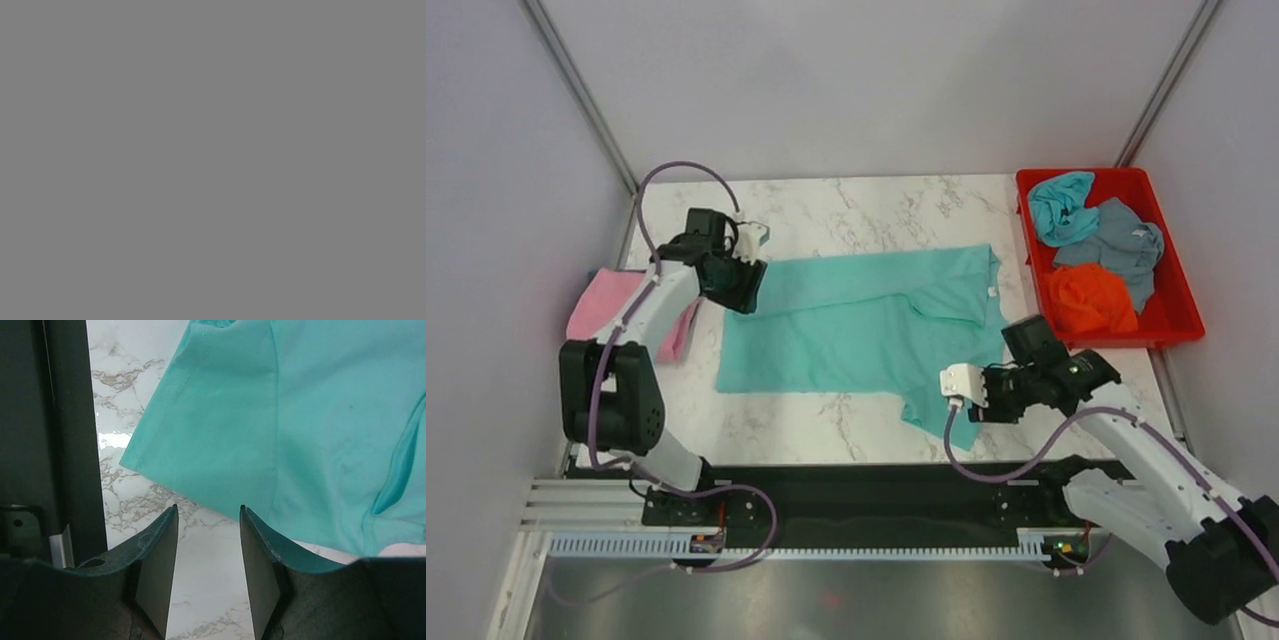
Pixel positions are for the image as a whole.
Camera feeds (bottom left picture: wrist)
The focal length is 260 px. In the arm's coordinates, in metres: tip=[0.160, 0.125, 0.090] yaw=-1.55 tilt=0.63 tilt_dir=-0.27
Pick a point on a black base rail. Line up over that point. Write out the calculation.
Black base rail: pixel (67, 420)
Spot straight below the gripper: (189, 480)
Gap right in the image ≈ -0.092 m
Gap up in the image ≈ 0.053 m
Image right, in the arm's axes = (cos(yaw), sin(yaw)) = (cos(-1.55), sin(-1.55)) = (0.021, -1.000)
Image up, in the arm's axes = (-sin(yaw), cos(yaw)) = (1.000, 0.021)
Move = gap right * image right + gap up * image up = -0.092 * (0.021, -1.000) + 0.053 * (1.000, 0.021) = (0.051, 0.093) m
Target = tip + move = (0.160, 0.125) + (0.051, 0.093) = (0.211, 0.218) m
Distance to move = sqrt(0.051^2 + 0.093^2) = 0.106 m
Already lined up (within 0.02 m)? 0.106 >= 0.02, so no
